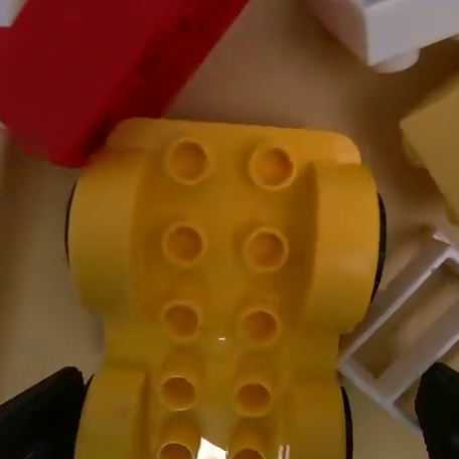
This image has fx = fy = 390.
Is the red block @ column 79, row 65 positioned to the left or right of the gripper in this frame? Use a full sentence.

From the hand's current position, the red block @ column 79, row 65 is to the left.

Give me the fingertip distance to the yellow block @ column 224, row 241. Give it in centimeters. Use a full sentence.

The straight-line distance between the gripper tips and the yellow block @ column 224, row 241 is 4.1 centimeters.

